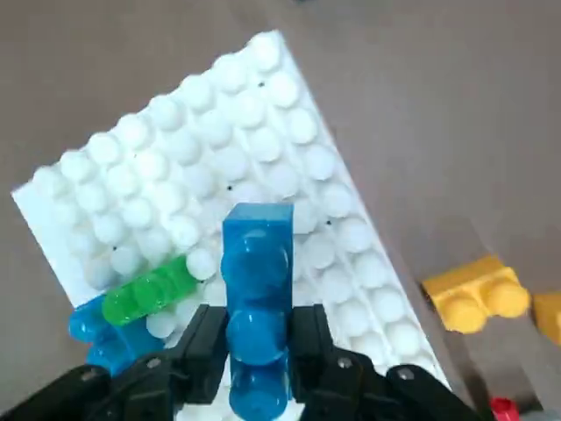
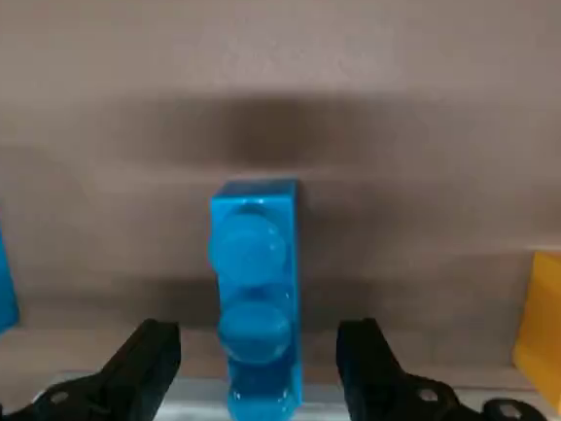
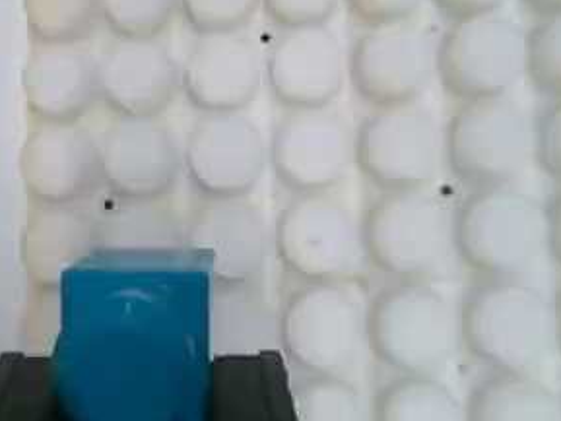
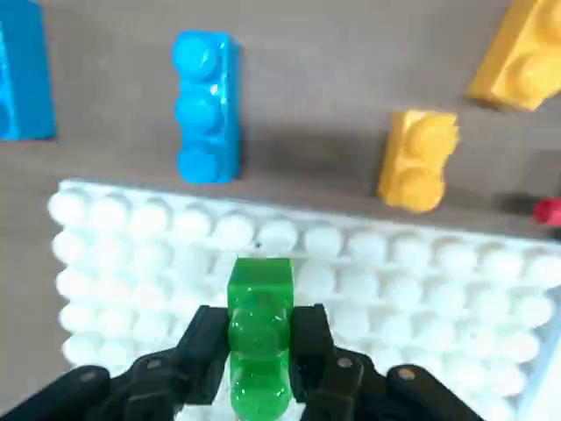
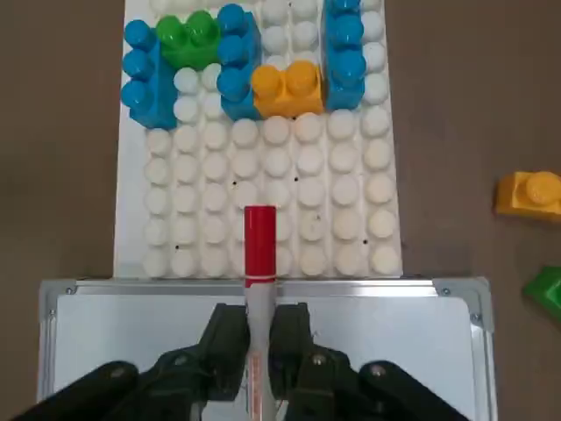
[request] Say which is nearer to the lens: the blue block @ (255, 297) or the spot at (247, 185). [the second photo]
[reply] It looks like the blue block @ (255, 297) is nearer.
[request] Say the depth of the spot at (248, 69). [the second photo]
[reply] The spot at (248, 69) sits about 0.164m away.
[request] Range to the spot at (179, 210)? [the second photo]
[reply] Around 0.181m.
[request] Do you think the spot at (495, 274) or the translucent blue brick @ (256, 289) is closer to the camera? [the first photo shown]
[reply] It looks like the translucent blue brick @ (256, 289) is nearer.
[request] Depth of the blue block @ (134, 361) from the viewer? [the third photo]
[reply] About 0.127m.
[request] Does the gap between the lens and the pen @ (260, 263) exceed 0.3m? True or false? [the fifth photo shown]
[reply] False.
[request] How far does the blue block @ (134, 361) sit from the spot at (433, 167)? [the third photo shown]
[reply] That's roughly 0.170m.
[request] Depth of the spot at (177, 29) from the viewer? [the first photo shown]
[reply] Close to 0.298m.
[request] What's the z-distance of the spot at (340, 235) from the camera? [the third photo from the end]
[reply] Somewhere near 0.265m.
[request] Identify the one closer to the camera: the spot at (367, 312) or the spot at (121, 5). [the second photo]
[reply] The spot at (121, 5) is closest.
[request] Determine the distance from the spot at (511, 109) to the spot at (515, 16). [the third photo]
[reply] They're about 0.037m apart.
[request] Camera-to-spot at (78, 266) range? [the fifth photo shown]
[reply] Looks like 0.382m.
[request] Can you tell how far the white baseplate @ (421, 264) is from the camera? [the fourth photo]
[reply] I'd estimate 0.239m.
